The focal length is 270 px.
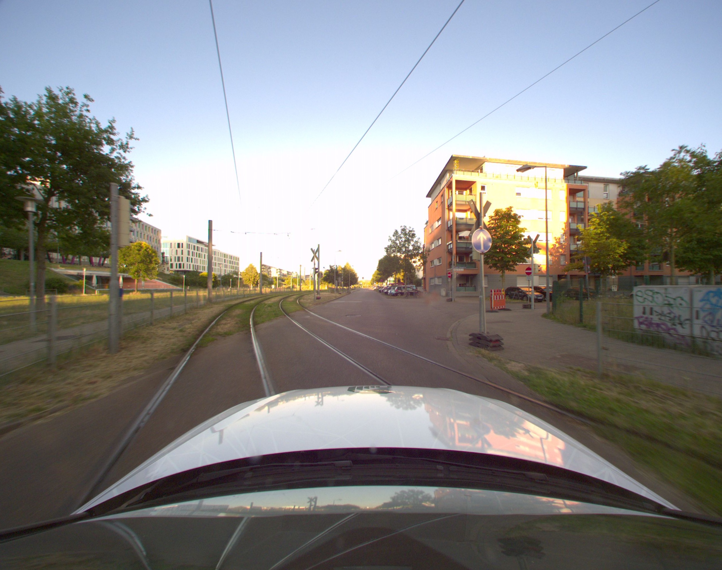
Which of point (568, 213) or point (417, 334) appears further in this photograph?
point (568, 213)

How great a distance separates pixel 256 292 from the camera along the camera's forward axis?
121ft

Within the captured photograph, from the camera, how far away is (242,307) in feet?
58.4

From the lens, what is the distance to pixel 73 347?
494cm

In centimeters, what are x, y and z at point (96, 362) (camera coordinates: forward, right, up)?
(512, -511, -148)

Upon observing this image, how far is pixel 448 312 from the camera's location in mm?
15513

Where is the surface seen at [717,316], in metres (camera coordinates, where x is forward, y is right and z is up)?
(5.46, 7.09, -0.66)

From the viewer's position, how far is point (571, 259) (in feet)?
123

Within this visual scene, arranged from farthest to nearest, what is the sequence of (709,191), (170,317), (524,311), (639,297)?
(524,311), (170,317), (709,191), (639,297)

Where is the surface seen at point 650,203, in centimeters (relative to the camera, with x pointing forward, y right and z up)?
(965, 1017, 282)

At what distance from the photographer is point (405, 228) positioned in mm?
34352

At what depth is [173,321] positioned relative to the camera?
10546 mm

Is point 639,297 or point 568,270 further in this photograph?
point 568,270

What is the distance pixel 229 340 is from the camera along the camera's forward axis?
756cm

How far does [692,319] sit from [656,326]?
741 mm

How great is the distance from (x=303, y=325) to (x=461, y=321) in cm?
665

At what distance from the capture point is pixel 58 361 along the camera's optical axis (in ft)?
15.5

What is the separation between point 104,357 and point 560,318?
14756mm

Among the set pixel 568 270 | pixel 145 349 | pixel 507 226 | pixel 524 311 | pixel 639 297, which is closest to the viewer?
pixel 145 349

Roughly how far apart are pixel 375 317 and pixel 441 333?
14.3ft

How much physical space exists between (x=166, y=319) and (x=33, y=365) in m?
6.41

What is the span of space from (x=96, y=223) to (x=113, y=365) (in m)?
13.5

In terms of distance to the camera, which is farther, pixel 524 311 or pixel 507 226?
pixel 507 226
